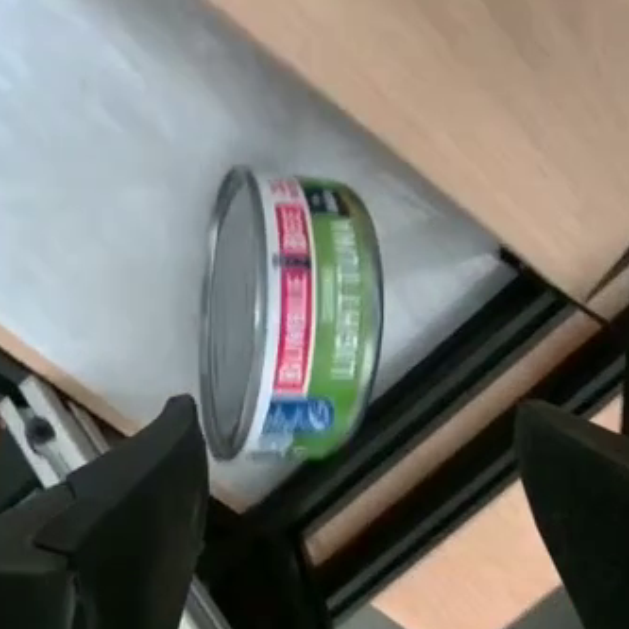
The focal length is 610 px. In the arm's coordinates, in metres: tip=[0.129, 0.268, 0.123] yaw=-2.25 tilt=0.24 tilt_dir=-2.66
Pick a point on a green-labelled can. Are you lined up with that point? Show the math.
Green-labelled can: pixel (293, 286)
Where the gripper would land: (310, 301)
Gap right in the image ≈ -0.004 m
Gap up in the image ≈ 0.005 m
Image right, in the arm's axes = (cos(yaw), sin(yaw)) = (cos(-2.25), sin(-2.25)) = (-0.628, -0.778)
Image up, in the arm's axes = (-sin(yaw), cos(yaw)) = (0.778, -0.628)
Move = gap right × image right + gap up × image up = -0.004 × (-0.628, -0.778) + 0.005 × (0.778, -0.628) = (0.006, 0.000) m
Target = tip + move = (0.129, 0.268) + (0.006, 0.000) = (0.135, 0.268) m
Length of the move = √(0.006² + 0.000²) = 0.006 m
Lined up (within 0.02 m)? 0.006 < 0.02, so yes
